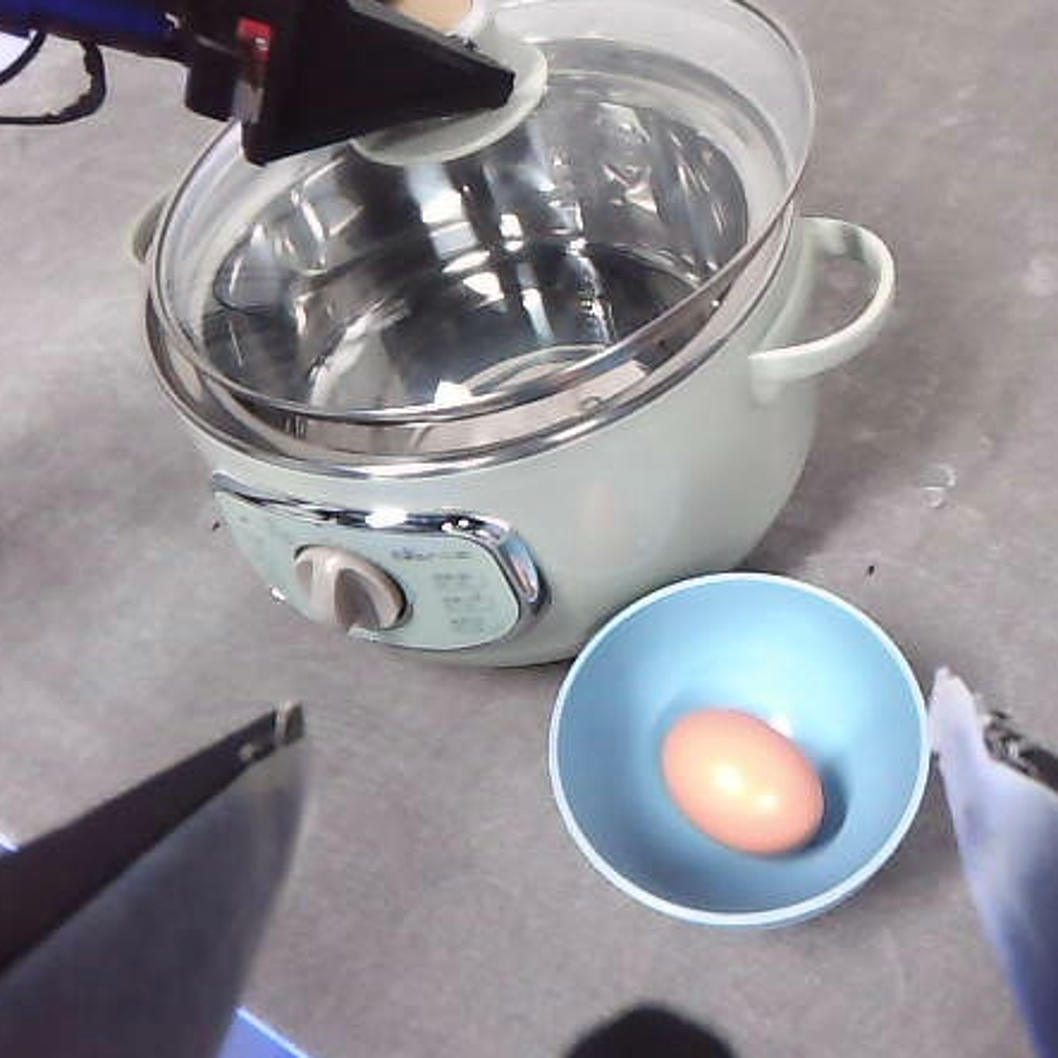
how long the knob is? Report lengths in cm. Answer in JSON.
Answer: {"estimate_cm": 3.8}
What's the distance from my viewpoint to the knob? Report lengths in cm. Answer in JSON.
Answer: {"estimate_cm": 35.5}
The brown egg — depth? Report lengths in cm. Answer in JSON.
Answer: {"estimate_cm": 35.1}
